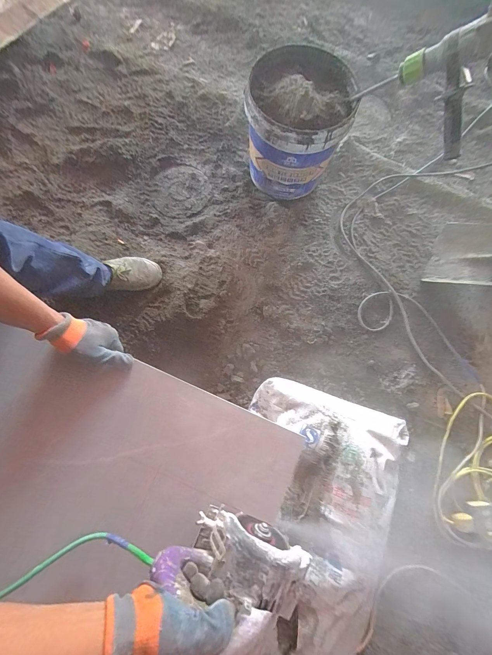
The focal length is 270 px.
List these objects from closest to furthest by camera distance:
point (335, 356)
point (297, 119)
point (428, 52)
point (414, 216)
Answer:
point (428, 52) → point (297, 119) → point (335, 356) → point (414, 216)

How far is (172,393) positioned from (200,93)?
1256mm

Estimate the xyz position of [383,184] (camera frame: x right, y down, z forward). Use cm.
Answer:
(50.6, -52.6, 100.8)

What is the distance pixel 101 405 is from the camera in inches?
19.27

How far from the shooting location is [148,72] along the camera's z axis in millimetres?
1158

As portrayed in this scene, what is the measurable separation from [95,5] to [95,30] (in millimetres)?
183

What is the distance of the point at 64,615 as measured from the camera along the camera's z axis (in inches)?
10.53

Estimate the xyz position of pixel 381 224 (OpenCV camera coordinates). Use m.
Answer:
(0.487, -0.373, 0.988)

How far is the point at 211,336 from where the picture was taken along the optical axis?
0.844 m

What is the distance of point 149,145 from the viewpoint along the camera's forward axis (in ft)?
3.476

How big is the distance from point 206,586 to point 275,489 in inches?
6.62

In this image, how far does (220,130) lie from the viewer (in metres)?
1.079

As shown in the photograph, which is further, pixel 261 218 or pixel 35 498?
pixel 261 218

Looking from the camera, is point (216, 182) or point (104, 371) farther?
point (216, 182)

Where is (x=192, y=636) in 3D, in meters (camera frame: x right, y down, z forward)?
(-0.051, 0.295, 0.261)

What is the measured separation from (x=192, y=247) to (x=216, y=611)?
863 millimetres

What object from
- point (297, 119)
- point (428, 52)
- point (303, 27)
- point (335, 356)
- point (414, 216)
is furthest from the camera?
point (303, 27)

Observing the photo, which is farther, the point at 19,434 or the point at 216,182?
the point at 216,182

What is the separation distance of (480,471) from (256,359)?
74.2cm

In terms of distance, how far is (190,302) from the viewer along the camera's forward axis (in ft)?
2.770

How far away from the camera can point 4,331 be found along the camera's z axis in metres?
0.501

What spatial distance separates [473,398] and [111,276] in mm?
1174

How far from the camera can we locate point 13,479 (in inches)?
18.39
